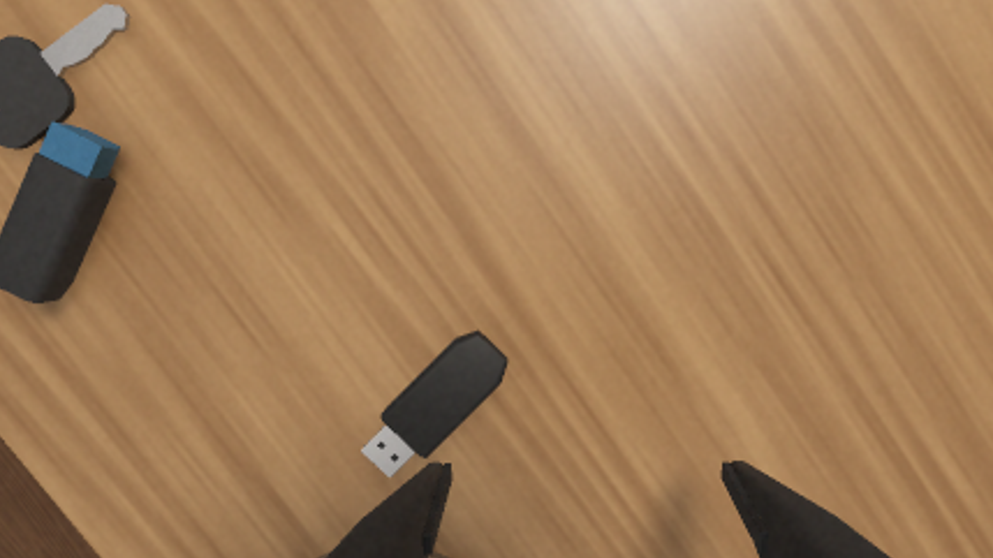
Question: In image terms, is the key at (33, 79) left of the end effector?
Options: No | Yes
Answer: Yes

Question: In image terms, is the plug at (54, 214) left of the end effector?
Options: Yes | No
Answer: Yes

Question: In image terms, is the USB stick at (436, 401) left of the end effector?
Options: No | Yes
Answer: Yes

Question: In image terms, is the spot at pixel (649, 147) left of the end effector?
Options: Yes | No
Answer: No

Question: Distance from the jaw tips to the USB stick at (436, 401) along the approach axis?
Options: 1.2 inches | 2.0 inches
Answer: 1.2 inches

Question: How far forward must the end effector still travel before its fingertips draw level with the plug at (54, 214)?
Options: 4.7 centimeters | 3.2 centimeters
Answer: 3.2 centimeters

